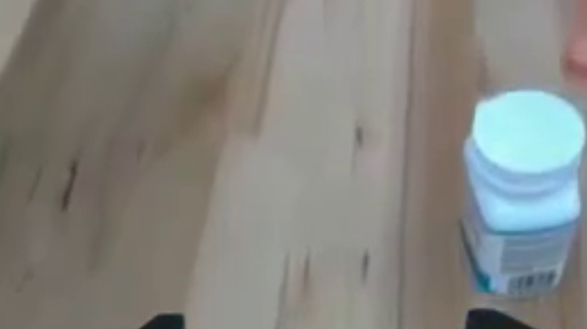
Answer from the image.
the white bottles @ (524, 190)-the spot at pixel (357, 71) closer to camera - The white bottles @ (524, 190)
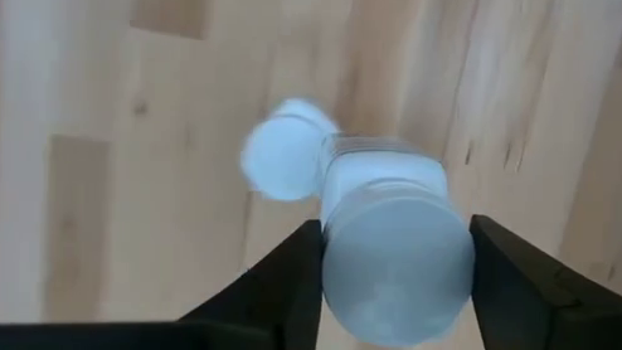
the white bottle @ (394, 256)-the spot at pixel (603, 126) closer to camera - The white bottle @ (394, 256)
